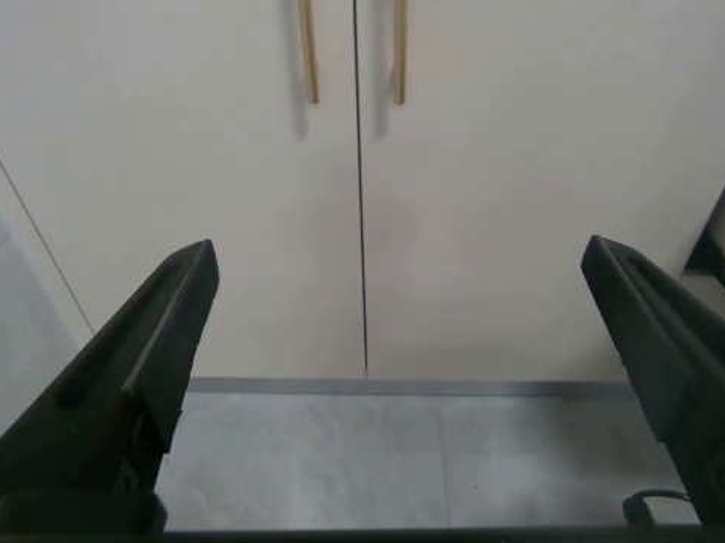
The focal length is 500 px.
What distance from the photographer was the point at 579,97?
1.618 ft

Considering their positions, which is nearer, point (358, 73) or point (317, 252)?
point (358, 73)

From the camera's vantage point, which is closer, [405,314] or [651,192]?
[651,192]

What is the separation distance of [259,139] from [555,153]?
31.8cm

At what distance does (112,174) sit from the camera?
22.07 inches

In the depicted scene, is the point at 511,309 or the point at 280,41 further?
the point at 511,309

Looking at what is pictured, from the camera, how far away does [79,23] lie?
45.9 centimetres

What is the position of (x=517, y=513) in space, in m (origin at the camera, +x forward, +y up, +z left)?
(0.754, -0.373, -0.238)

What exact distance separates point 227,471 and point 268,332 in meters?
0.27

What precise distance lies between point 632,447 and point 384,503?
427 millimetres

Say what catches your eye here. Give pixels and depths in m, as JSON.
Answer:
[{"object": "cabinet doors", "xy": [518, 196], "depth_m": 0.571}]

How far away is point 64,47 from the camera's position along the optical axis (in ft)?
1.55

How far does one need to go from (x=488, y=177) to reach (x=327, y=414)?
1.740 feet

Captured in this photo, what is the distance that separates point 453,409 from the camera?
88.5cm

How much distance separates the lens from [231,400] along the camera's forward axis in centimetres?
90.5

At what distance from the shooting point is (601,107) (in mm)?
499

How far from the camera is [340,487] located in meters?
0.79

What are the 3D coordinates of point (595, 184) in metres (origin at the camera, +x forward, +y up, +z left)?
(0.557, 0.098, -0.263)
